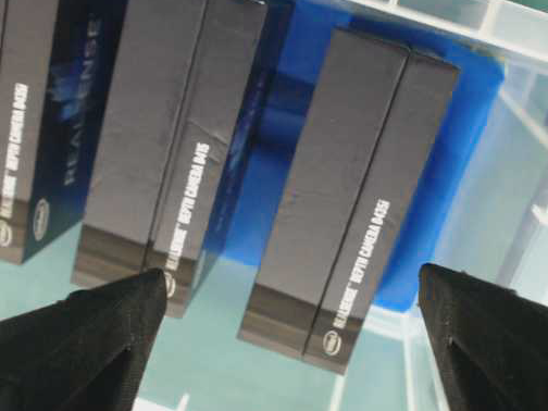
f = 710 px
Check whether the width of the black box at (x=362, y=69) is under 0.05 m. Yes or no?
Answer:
Yes
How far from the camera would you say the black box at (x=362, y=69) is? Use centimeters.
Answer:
Roughly 28.1 cm
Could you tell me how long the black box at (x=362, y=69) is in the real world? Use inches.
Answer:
Roughly 5.6 in
